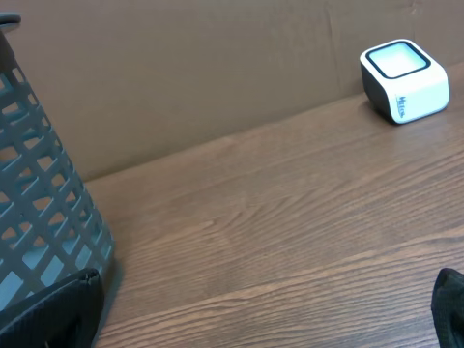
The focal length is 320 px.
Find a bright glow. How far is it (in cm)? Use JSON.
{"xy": [397, 59], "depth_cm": 47.6}
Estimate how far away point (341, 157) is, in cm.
44.3
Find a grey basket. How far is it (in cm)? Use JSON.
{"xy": [32, 233], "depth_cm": 25.2}
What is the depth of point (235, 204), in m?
0.426
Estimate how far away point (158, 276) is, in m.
0.355
